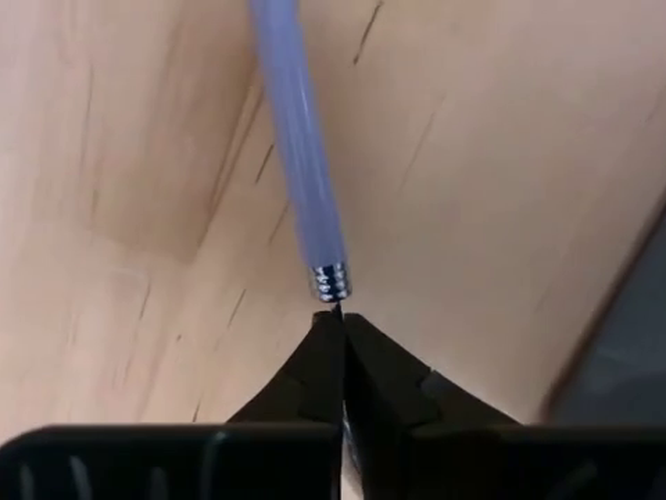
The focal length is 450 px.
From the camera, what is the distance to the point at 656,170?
0.117 metres

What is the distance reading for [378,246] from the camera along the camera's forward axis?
0.114 m

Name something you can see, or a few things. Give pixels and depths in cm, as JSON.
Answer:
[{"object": "silver spoon", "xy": [296, 146], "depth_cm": 9.6}]

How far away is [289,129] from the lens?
0.312 ft

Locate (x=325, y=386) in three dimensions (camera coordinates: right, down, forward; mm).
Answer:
(-1, 21, 68)

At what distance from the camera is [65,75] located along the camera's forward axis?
0.093 meters

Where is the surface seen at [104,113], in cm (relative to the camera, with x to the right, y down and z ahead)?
(-5.1, -3.0, 9.6)

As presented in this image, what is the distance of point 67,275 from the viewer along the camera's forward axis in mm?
107

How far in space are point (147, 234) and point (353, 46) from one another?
6.4 cm

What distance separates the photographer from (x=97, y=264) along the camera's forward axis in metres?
0.107

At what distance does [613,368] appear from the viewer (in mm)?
130

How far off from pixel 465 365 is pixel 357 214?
0.055m

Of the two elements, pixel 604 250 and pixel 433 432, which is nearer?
pixel 433 432

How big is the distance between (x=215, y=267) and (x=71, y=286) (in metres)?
0.036

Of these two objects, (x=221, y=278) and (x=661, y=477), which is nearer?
(x=661, y=477)

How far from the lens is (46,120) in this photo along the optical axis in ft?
0.311

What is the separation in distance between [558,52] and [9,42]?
120mm

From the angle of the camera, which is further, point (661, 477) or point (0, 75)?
point (0, 75)
